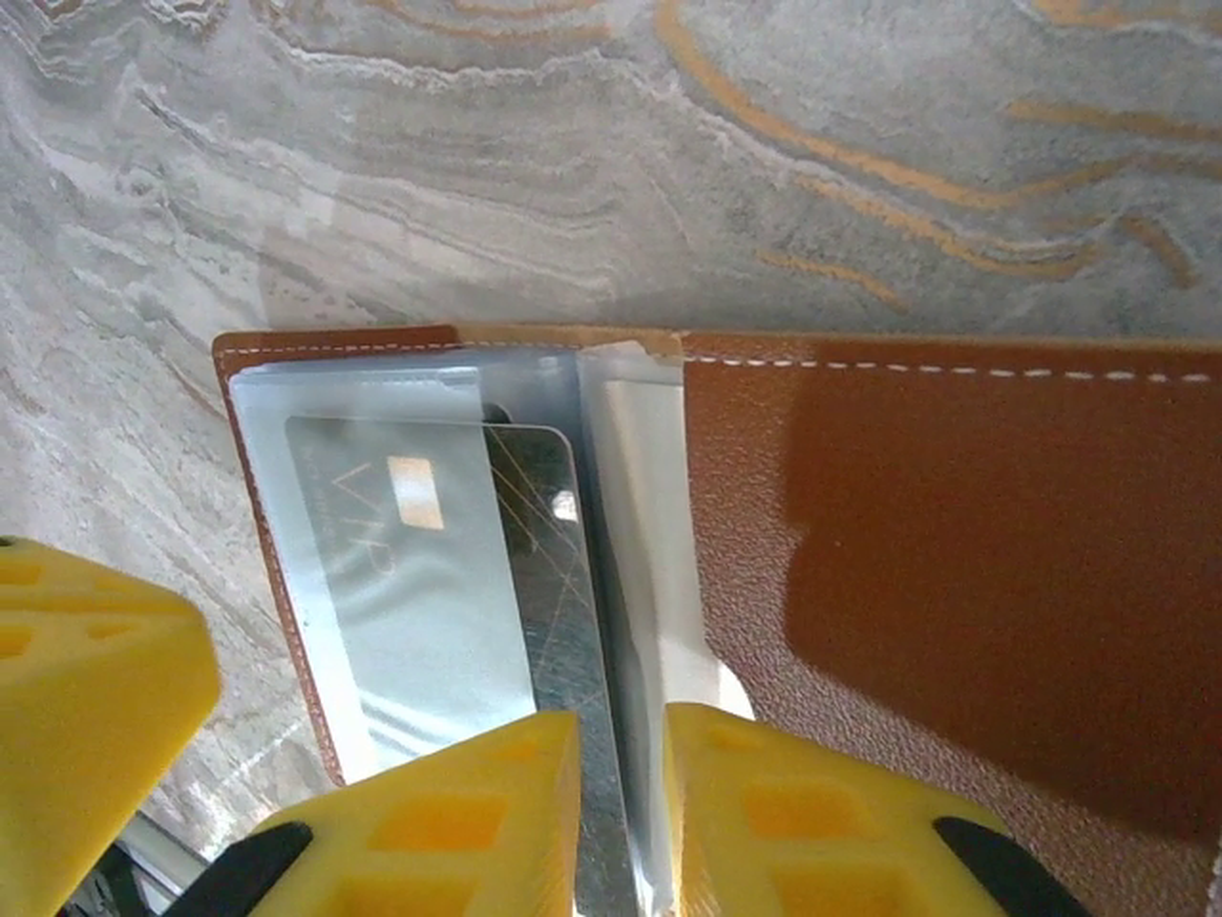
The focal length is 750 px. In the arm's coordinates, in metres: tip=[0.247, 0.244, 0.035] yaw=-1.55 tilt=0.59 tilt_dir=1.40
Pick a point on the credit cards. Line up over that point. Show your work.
Credit cards: at (539, 574)
Where the gripper would land: (680, 678)
Gap right in the picture ~ -0.020 m
Gap up in the picture ~ 0.013 m
Picture right, in the arm's axes = (cos(yaw), sin(yaw)) = (cos(-1.55), sin(-1.55)) = (0.021, -1.000)
Picture up, in the arm's axes = (-sin(yaw), cos(yaw)) = (1.000, 0.021)
Move = gap right * picture right + gap up * picture up = -0.020 * (0.021, -1.000) + 0.013 * (1.000, 0.021) = (0.013, 0.020) m
Target = tip + move = (0.247, 0.244) + (0.013, 0.020) = (0.260, 0.264) m
Length of the move = sqrt(0.013**2 + 0.020**2) = 0.024 m
Already lined up (within 0.02 m)? 0.024 >= 0.02, so no
